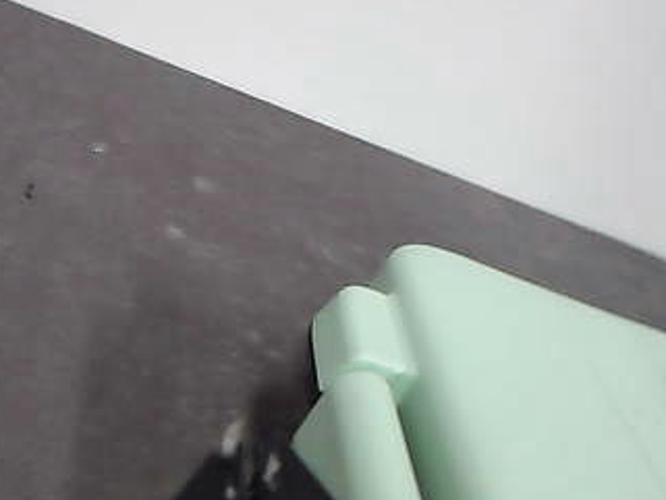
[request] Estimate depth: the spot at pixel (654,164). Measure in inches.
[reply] 31.7 inches
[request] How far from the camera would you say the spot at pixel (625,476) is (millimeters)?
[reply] 285 millimeters
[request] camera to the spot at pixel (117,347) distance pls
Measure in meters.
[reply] 0.373 meters
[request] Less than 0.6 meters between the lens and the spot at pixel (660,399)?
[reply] Yes
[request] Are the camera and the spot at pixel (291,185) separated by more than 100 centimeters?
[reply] No
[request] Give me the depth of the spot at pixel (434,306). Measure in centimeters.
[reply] 32.9 centimeters
